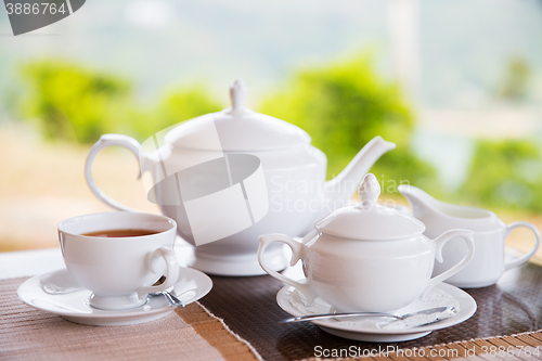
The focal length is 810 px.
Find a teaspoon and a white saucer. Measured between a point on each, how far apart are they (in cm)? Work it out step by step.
Teaspoon: pixel (363, 314), depth ≈ 58.7 cm
White saucer: pixel (383, 333), depth ≈ 56.9 cm
Offset in the image plane ≈ 1.5 cm
Depth offset = 58.7 − 56.9 = 1.8 cm
Total distance = √(offset in the image plane² + depth offset²) = √(1.5² + 1.8²) = 2.3 cm
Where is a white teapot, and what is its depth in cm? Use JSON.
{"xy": [237, 182], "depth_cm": 70.3}
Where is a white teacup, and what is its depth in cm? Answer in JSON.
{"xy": [119, 257], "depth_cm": 59.7}
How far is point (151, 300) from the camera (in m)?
0.634
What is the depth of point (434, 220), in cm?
69.7
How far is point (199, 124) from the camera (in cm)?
73.6
